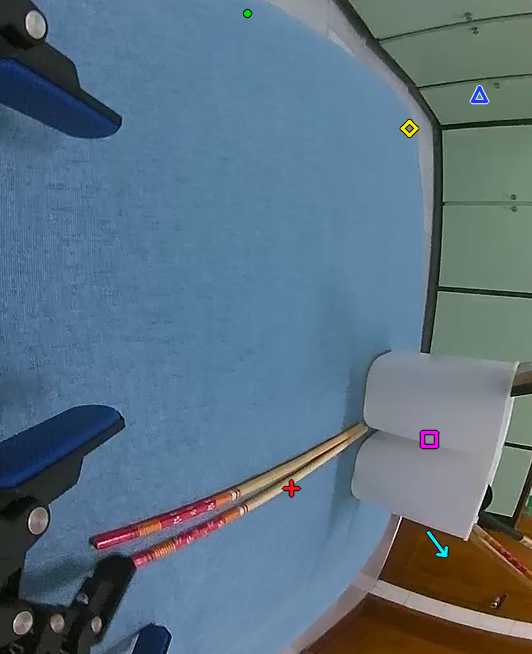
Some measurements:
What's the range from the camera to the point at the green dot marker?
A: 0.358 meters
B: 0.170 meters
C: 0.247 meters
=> B
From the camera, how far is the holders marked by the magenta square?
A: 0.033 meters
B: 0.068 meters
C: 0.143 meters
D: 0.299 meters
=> D
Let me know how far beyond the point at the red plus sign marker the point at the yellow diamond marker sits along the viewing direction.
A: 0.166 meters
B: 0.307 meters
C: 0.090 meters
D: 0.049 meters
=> C
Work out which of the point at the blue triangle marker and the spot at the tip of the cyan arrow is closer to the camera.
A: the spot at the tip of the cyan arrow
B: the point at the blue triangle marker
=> B
